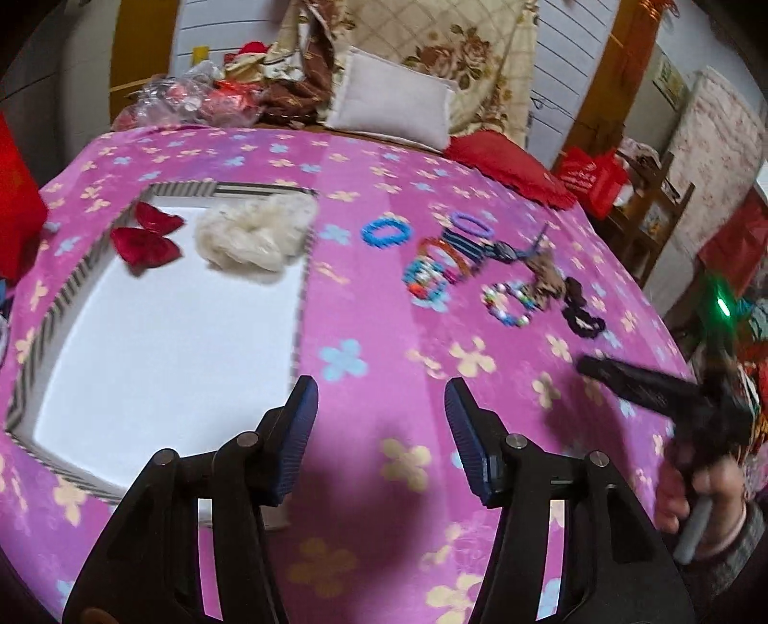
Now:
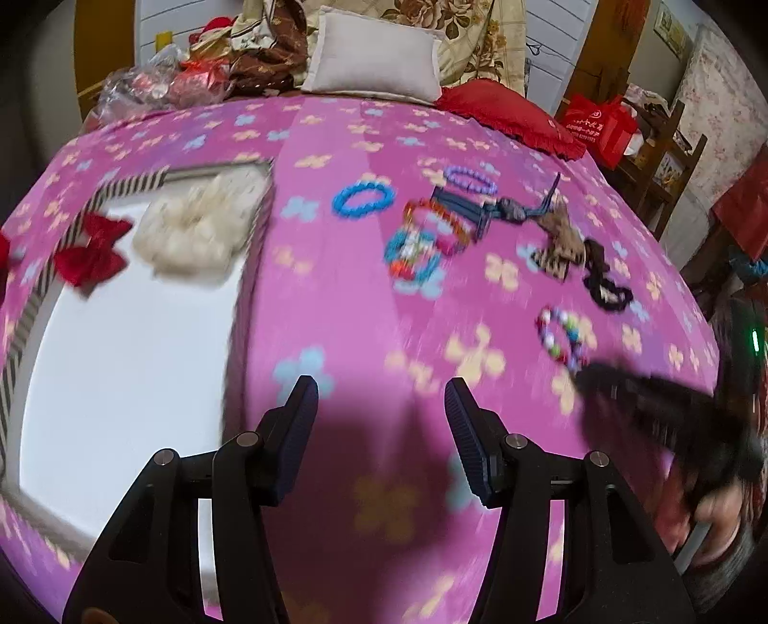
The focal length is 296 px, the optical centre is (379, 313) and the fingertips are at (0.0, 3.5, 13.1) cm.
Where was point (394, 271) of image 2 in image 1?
[411, 290]
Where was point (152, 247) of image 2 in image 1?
[218, 244]
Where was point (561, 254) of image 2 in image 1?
[543, 288]
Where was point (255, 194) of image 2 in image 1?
[309, 216]
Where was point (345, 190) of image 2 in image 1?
[372, 223]
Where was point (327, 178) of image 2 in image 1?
[356, 211]
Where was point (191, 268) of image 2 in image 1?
[250, 267]
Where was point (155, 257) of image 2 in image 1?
[218, 252]
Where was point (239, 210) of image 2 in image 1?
[295, 227]
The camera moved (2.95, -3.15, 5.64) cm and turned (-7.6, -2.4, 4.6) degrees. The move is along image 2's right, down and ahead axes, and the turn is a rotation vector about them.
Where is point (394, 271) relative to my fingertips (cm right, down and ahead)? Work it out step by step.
In image 1: (411, 290)
Lens distortion: small
Corrected for the turn = (411, 290) rotated by (7.6, 2.4, -4.6) degrees = (421, 247)
Disparity in x = 421 - 394 = 27 px
Pixels from centre = 421 - 379 = 42 px
Depth = (focal length × move right - pixels from centre × move ahead) / disparity = (296 × 2.95 - 42 × 5.64) / 27 = (873.2 - 236.88) / 27 = 636.32 / 27 = 23.6 cm
Right of the camera = (x - centre x) × depth / focal length = (394 - 379) × 23.6 / 296 = 1.2 cm
Down from the camera = (y - centre y) × depth / focal length = (271 - 313) × 23.6 / 296 = -3.3 cm
From the fingertips = (right, down, depth) - fingertips = (1.2, -3.3, 23.6) - (0.0, 3.5, 13.1) = (1.2, -6.8, 10.5) cm
Between the fingers? no
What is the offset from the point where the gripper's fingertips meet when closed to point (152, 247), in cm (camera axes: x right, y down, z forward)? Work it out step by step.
In image 1: (218, 244)
Lens distortion: too large to triangulate
Depth by eye ≈ 16.3 cm
Right of the camera ≈ -16.3 cm
Down from the camera ≈ -4.7 cm
From the fingertips = (right, down, depth) - fingertips = (-16.3, -4.7, 16.3) - (0.0, 3.5, 13.1) = (-16.3, -8.2, 3.2) cm
Between the fingers? no
